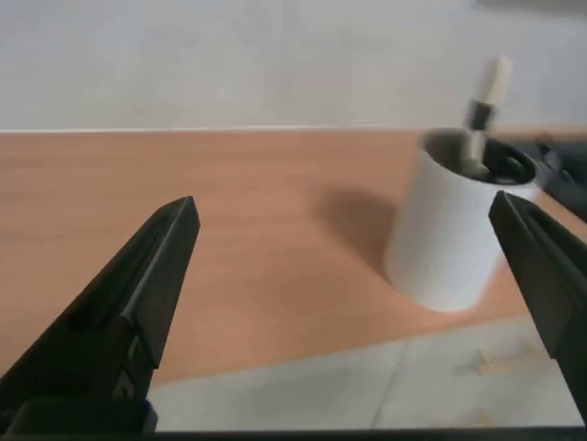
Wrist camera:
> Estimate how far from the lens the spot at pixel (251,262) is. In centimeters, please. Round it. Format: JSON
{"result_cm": 55}
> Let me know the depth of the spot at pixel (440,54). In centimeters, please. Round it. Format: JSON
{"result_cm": 91}
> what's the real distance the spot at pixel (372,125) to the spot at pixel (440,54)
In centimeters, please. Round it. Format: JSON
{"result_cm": 23}
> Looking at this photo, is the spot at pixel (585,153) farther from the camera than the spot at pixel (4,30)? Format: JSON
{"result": true}
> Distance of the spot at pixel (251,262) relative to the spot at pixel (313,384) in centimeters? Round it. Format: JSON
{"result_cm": 18}
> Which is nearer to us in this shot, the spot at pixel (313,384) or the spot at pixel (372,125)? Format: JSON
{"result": "spot at pixel (313,384)"}
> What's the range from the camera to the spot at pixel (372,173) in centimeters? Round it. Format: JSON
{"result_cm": 80}
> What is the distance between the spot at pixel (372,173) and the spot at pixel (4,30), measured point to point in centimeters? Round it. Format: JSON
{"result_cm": 70}
